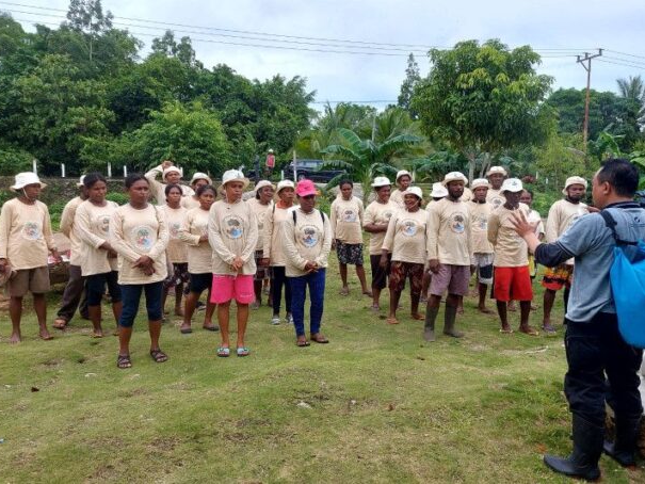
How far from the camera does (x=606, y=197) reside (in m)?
3.05

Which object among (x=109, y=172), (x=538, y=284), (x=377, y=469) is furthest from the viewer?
(x=109, y=172)

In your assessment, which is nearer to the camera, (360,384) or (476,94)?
(360,384)

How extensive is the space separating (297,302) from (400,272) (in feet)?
5.66

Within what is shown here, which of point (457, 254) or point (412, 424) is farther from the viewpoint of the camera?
point (457, 254)

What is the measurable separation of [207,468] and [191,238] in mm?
3328

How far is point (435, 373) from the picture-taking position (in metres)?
4.60

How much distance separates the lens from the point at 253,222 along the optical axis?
540 cm

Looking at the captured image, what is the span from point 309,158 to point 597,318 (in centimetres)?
2505

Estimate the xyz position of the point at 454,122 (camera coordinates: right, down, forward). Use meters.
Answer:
(3.63, -3.29, 14.54)

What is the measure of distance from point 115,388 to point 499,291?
14.1 feet

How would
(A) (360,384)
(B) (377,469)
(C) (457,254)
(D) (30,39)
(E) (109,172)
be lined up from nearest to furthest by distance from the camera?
1. (B) (377,469)
2. (A) (360,384)
3. (C) (457,254)
4. (E) (109,172)
5. (D) (30,39)

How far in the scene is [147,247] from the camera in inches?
197

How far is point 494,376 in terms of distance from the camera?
178 inches

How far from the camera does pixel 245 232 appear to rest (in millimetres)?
5363

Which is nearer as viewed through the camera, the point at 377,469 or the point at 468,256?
the point at 377,469

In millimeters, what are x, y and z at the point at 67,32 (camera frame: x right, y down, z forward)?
(-15400, -12668, 32472)

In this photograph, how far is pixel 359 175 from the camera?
1570cm

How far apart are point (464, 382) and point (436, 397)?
45cm

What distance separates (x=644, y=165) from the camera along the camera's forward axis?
19.1m

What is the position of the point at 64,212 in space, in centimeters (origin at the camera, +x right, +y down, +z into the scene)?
(-305, -35, 636)

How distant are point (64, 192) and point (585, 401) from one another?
20.4 metres

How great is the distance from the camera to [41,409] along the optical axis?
4023 mm
